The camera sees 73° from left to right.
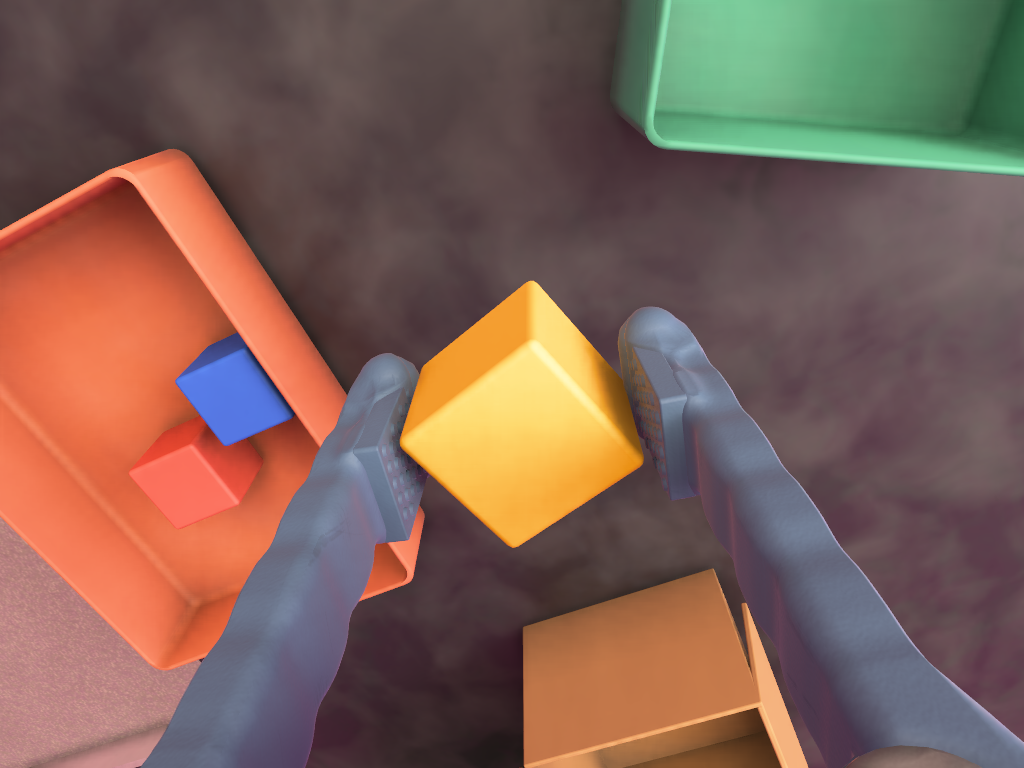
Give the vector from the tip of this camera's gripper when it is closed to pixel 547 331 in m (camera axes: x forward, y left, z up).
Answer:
(-0.032, -0.004, 0.013)

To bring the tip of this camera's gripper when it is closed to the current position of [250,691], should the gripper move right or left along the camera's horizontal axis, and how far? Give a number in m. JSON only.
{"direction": "left", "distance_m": 0.039}

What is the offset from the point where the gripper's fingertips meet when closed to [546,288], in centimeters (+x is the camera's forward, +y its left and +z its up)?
(14.5, -1.3, 4.6)

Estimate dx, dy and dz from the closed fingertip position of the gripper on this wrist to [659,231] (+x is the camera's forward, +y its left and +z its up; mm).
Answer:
(132, -63, 70)

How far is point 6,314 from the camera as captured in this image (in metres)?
0.33

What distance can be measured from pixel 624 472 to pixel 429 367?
0.181 feet

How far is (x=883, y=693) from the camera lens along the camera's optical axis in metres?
0.07

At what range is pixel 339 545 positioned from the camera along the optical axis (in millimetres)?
127

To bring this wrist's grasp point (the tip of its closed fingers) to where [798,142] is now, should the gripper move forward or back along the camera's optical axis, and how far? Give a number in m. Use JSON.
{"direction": "forward", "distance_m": 0.046}

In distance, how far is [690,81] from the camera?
10.94 inches

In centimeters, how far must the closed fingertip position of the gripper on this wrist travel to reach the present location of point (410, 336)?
16.7

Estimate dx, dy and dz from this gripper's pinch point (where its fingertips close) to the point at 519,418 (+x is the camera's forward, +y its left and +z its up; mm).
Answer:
(-36, 2, -5)

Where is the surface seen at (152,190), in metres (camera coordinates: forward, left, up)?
(0.257, 0.134, 0.072)

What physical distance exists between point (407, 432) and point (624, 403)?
0.05 metres

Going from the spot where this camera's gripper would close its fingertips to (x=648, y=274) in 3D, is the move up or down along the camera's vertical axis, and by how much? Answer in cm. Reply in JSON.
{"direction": "up", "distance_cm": 5.2}

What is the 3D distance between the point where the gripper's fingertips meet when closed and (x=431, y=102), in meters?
0.16

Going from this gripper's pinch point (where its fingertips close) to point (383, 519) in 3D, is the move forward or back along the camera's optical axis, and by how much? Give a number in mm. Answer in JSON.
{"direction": "back", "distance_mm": 27}

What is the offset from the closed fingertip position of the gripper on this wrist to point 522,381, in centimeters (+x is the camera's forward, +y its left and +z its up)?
(-4.0, 0.1, 0.2)

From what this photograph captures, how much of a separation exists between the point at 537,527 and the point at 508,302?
5.2cm

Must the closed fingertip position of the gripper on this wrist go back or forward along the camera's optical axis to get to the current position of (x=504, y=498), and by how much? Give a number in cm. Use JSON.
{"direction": "back", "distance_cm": 2.7}
